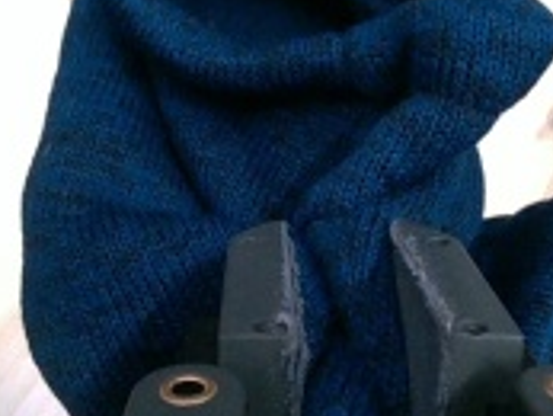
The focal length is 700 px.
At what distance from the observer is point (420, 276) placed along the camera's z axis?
0.089 m

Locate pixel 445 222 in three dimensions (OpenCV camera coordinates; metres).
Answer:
(0.030, 0.003, 0.122)

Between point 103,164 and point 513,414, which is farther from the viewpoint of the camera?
point 103,164

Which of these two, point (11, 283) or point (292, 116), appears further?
point (11, 283)

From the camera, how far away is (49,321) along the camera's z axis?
107 mm

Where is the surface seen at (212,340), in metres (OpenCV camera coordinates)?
(-0.008, 0.016, 0.084)

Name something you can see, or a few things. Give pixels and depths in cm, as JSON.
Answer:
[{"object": "blue sweater", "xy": [289, 107], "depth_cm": 13.2}]

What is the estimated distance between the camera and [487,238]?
14.0 centimetres

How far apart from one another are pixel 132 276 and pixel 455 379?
0.051 m

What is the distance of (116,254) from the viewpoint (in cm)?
11.0

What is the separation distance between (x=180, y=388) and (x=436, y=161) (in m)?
0.063

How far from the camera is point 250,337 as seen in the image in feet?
0.252

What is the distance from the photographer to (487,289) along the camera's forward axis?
3.35 inches

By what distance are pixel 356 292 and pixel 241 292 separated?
2.3 cm

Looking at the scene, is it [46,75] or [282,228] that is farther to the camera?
[46,75]

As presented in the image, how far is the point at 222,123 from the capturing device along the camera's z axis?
0.438 ft

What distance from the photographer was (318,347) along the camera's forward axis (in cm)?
9.9

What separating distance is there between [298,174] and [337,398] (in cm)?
4.8
